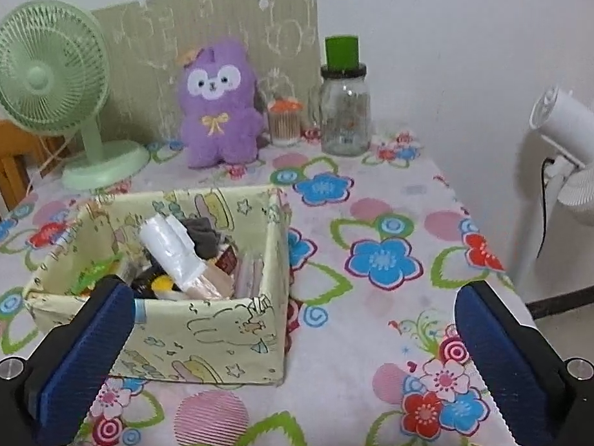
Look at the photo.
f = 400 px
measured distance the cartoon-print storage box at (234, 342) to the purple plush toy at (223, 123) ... 42.6 cm
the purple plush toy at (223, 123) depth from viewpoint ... 62.5 cm
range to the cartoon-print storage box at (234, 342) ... 25.2 cm
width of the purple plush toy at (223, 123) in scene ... 12.5 cm
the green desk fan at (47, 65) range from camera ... 47.8 cm
